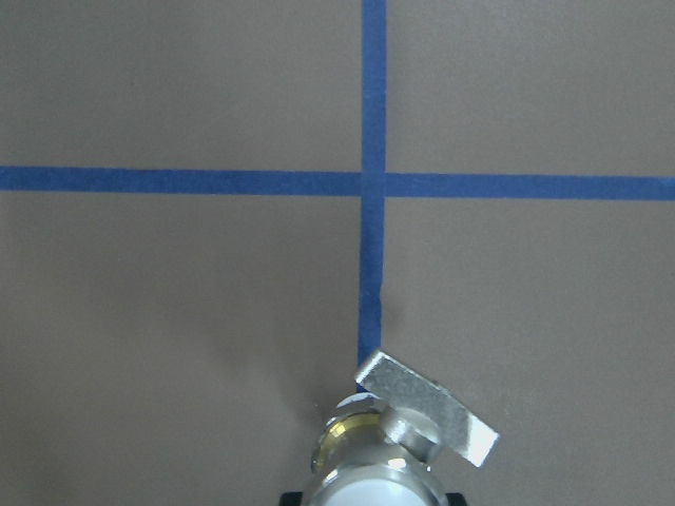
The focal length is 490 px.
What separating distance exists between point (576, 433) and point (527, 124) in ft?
0.447

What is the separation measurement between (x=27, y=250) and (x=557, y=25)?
235mm

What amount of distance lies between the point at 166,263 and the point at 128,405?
6.5 centimetres

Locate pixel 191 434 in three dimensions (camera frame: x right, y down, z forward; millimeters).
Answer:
(-64, 79, 214)

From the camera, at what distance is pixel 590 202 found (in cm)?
20.4

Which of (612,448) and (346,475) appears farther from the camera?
(612,448)

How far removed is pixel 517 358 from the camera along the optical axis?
8.33 inches

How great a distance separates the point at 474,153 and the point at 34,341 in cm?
20.1

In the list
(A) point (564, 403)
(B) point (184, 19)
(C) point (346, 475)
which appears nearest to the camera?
(C) point (346, 475)

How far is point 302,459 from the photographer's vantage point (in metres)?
0.215

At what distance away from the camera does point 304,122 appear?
0.199m

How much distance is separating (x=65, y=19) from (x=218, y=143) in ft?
0.252

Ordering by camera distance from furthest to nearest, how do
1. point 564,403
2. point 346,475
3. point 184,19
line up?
point 564,403 > point 184,19 > point 346,475

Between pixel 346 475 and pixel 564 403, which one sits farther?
pixel 564 403

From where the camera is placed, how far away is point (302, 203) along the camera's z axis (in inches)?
7.99

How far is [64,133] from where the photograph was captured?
0.198 m

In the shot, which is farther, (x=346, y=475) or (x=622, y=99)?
(x=622, y=99)

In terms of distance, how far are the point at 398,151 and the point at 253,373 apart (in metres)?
0.112

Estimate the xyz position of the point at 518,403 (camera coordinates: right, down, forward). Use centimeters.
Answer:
(7.9, 6.5, 21.4)

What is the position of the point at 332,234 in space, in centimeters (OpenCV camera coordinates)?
(-0.2, -0.9, 20.4)

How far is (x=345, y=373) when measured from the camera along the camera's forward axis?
0.694ft

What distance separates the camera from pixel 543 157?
20.2 centimetres

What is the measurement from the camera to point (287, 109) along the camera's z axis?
0.198 meters
